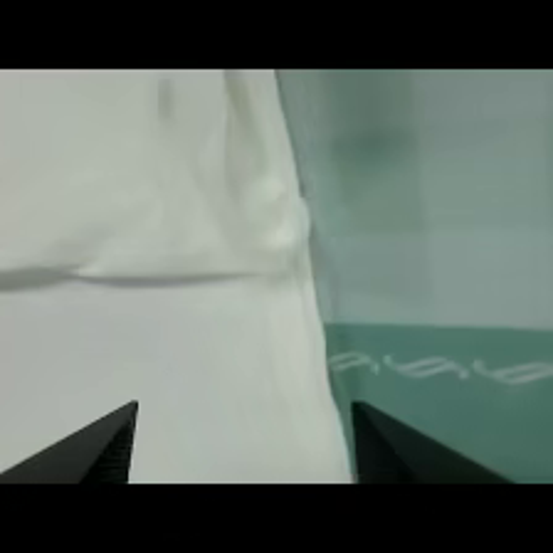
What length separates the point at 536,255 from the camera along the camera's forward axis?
0.196 meters

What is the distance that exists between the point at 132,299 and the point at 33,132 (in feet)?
0.318

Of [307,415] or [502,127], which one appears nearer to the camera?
[502,127]

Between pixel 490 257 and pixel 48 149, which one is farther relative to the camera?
pixel 48 149

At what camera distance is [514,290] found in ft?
0.670

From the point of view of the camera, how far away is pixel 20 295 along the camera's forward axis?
0.341 metres

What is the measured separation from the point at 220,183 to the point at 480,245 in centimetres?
10.7

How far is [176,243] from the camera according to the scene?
0.271 meters

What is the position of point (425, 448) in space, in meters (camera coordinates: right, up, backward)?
(0.050, -0.038, -0.152)

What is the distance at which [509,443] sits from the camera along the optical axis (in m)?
0.230

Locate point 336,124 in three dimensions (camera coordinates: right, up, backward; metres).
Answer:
(0.036, 0.068, -0.209)

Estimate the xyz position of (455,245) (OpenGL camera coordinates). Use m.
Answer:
(0.079, 0.023, -0.207)

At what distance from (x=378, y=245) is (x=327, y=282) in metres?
0.029

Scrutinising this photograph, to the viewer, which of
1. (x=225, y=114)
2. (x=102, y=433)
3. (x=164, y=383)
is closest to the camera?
(x=102, y=433)

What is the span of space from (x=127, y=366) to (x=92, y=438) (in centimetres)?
16.7

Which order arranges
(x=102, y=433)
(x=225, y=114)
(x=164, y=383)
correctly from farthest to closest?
(x=164, y=383) → (x=225, y=114) → (x=102, y=433)

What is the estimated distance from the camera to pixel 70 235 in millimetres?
303

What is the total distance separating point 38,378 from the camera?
1.211 feet

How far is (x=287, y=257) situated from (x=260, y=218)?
2.1 centimetres

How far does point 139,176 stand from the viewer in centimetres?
26.2

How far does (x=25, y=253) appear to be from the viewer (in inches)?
12.79

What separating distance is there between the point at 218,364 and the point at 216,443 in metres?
0.053

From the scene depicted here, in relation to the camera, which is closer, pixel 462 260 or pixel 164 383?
pixel 462 260
